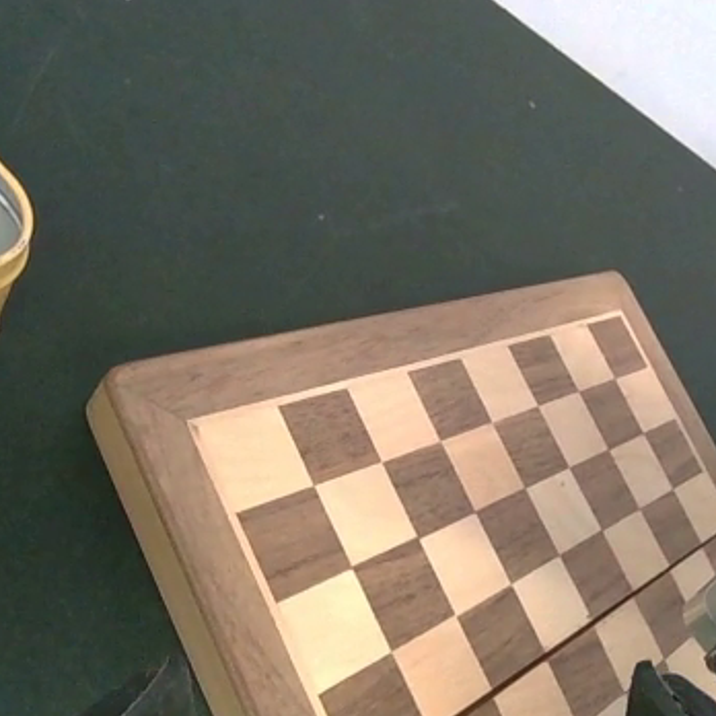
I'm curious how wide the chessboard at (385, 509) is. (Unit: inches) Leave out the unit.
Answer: 5.6
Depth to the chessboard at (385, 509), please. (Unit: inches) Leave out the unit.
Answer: 11.1
